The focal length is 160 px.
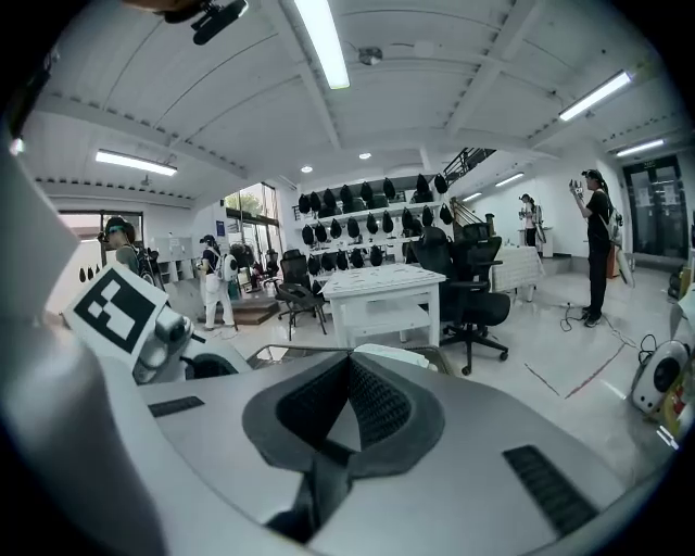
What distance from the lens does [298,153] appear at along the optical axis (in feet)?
8.478

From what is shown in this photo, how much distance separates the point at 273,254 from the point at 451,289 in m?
5.193

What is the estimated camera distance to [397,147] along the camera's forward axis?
7.552 feet

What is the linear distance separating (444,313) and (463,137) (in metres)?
3.144

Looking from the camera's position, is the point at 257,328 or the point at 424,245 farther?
the point at 257,328

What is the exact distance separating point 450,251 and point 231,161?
12.179ft

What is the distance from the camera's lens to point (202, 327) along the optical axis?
253.2cm

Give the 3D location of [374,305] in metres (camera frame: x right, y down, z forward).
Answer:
(0.180, 0.226, 1.123)

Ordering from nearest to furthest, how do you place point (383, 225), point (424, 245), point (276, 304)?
point (424, 245), point (383, 225), point (276, 304)

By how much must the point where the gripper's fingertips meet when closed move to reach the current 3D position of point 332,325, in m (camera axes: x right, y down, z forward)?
(-0.203, 0.661, 2.085)

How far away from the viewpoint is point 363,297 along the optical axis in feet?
2.575

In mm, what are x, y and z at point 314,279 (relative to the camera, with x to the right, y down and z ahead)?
(-475, 91, 2283)

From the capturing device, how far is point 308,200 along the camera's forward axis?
214.6cm

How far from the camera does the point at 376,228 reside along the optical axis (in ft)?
6.635

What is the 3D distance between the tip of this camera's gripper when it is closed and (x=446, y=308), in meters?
1.278

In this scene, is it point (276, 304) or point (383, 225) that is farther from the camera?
point (276, 304)

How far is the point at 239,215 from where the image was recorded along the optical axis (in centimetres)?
480.2

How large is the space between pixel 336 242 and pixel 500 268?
91.43 inches

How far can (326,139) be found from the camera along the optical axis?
7.731 ft

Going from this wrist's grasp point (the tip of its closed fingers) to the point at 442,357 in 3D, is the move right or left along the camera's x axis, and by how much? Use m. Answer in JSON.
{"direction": "right", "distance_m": 0.265}

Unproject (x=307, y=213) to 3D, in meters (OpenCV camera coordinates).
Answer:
(-0.588, -0.873, 2.291)

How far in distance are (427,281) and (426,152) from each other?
2694 mm

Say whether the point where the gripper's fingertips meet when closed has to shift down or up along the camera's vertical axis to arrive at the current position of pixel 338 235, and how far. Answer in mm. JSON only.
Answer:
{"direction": "up", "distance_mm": 550}

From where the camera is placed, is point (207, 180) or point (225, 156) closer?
point (225, 156)

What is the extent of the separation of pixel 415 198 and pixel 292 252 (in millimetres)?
2216

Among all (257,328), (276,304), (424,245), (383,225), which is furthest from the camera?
(276,304)

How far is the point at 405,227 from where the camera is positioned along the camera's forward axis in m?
1.977
